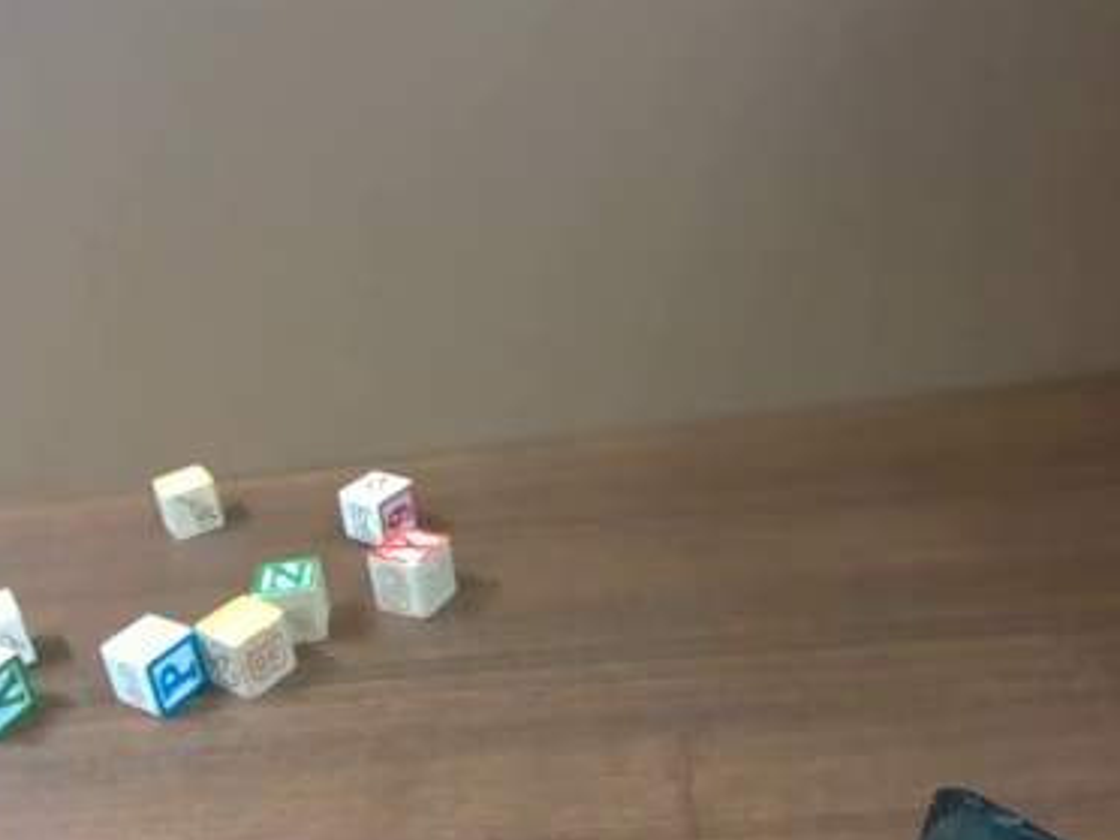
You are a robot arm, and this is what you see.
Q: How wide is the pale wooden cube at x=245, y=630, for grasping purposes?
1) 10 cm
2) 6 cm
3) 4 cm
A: 3
